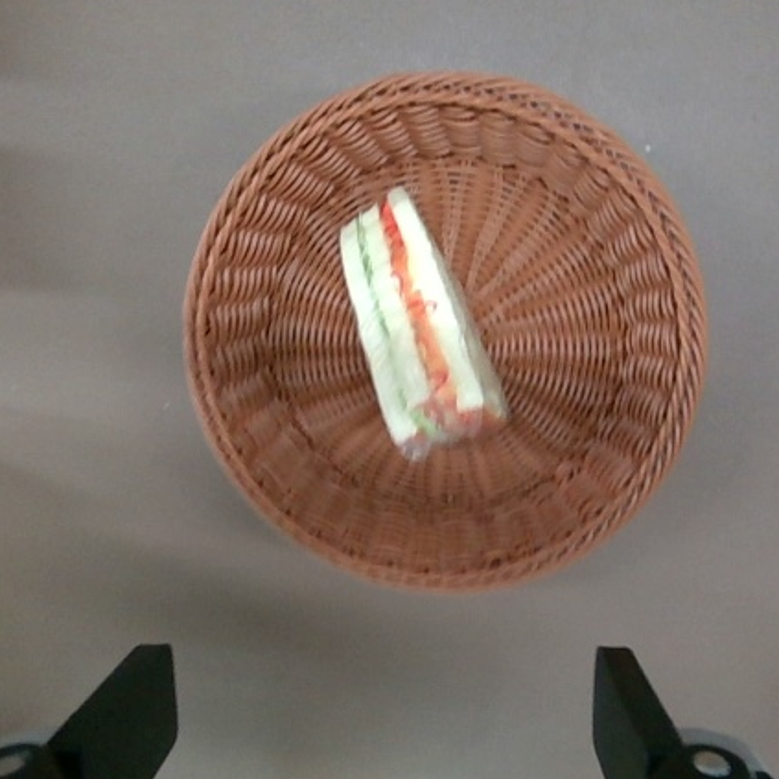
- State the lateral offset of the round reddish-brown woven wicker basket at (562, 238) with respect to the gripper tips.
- That's 0.083m to the right.
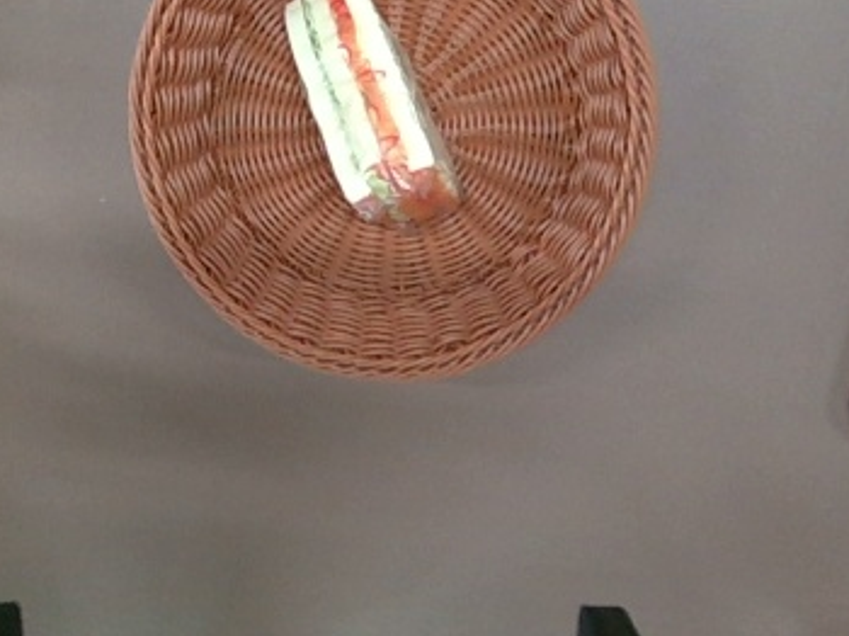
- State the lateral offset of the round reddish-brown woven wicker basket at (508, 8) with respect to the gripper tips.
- That's 0.089m to the right.
